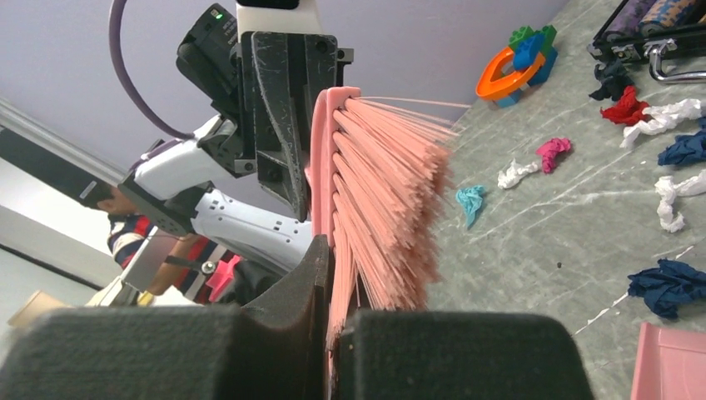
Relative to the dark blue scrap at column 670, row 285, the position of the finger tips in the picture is higher.
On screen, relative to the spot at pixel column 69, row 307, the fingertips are higher.
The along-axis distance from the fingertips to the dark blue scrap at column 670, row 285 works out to 5.1 cm.
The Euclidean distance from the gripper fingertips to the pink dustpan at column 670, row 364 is 28.9 cm.
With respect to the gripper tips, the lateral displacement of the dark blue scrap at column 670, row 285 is 25.5 cm right.
